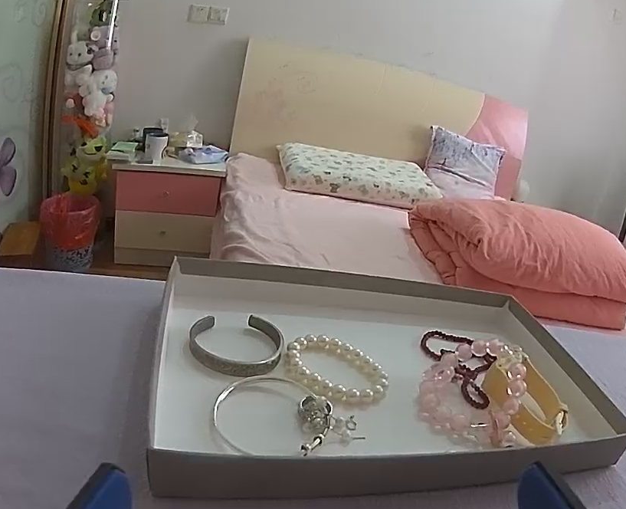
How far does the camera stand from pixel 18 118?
61.45 inches

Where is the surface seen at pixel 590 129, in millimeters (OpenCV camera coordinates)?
(1658, -835, 2450)

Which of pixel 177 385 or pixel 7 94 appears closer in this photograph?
pixel 177 385

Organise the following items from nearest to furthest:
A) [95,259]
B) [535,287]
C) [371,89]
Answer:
[535,287], [95,259], [371,89]

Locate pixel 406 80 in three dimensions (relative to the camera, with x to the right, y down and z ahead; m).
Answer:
(0.435, -0.846, 2.129)

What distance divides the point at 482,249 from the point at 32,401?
110.2 centimetres

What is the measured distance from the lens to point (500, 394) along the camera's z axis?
30.6 cm

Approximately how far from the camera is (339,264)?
50.35 inches

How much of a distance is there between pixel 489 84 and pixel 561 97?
496mm

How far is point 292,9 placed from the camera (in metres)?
1.968

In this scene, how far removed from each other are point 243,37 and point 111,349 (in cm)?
199.8

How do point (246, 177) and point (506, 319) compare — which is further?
point (246, 177)

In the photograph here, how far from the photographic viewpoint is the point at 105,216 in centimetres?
196.4

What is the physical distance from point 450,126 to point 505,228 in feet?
3.861

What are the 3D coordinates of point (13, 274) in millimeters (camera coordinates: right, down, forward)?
(-267, 6, 360)

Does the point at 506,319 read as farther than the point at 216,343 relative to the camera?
Yes

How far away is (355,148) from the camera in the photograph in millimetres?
2200

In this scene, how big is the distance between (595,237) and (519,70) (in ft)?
4.461

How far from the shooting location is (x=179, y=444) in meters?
0.232

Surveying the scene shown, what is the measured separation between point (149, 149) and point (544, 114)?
206.7 cm

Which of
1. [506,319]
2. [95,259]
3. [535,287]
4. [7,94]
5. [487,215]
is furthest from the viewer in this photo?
[95,259]

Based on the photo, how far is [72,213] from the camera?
5.523 feet

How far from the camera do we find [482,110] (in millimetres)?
2237
